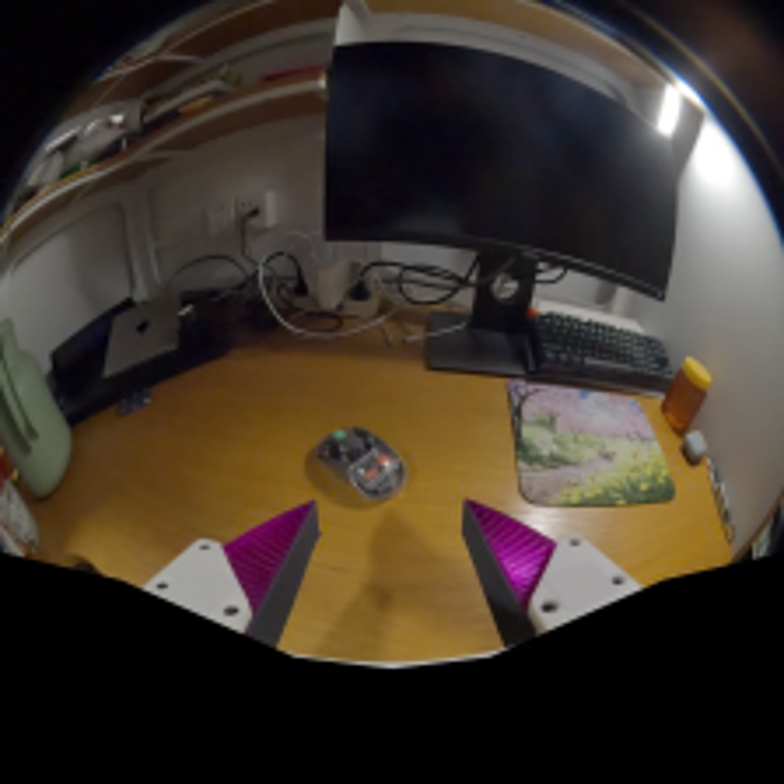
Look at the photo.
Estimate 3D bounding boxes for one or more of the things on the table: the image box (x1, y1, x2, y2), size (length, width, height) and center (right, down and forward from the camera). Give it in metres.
- transparent computer mouse: [315, 427, 406, 500], [0.094, 0.055, 0.027], [-0.031, 0.073, 0.303] m

